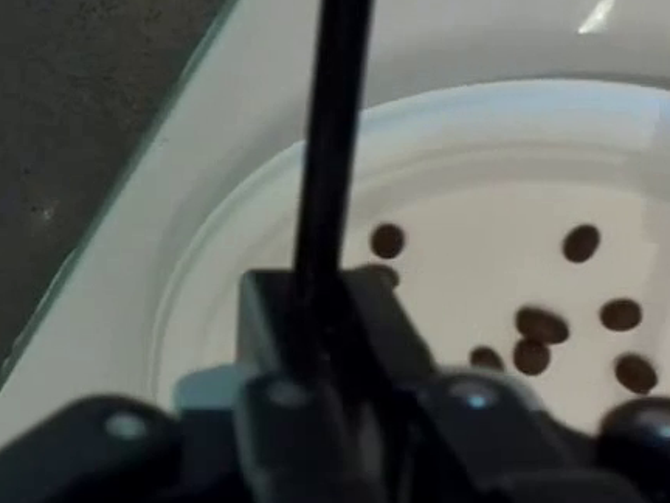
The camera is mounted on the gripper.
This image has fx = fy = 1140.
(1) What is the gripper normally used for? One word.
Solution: Grasping
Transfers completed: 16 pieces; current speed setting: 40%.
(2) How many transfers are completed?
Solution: 16 pieces
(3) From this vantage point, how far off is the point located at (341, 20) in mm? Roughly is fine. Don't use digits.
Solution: one hundred thirty-nine millimetres
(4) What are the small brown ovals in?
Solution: In a white dish
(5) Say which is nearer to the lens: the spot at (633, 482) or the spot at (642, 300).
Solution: the spot at (633, 482)
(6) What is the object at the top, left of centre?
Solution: It is a thin black rod.
